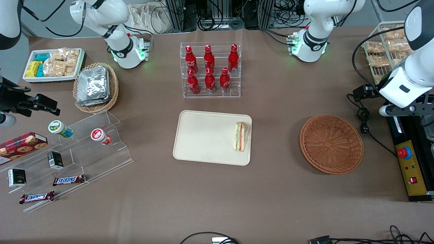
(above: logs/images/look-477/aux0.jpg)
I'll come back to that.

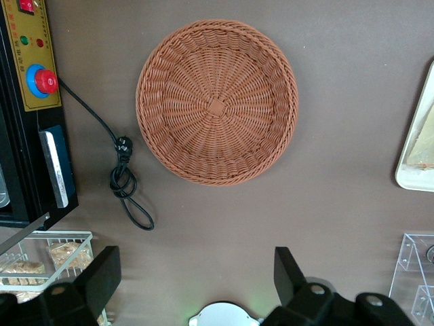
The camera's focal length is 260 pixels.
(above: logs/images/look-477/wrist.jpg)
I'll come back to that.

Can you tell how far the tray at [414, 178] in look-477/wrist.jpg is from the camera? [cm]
53.2 cm
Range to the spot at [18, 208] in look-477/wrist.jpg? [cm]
48.3 cm
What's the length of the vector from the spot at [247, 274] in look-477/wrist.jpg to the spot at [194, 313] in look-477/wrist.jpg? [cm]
19.8 cm
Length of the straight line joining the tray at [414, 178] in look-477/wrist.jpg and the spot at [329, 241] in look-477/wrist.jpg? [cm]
21.9 cm
